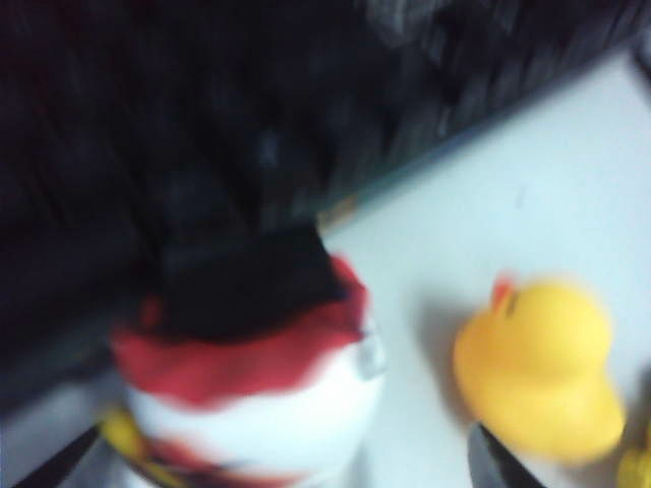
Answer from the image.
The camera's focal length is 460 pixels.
From the wrist cam's viewpoint, getting the tool on the doll at (255, 408) means going up.
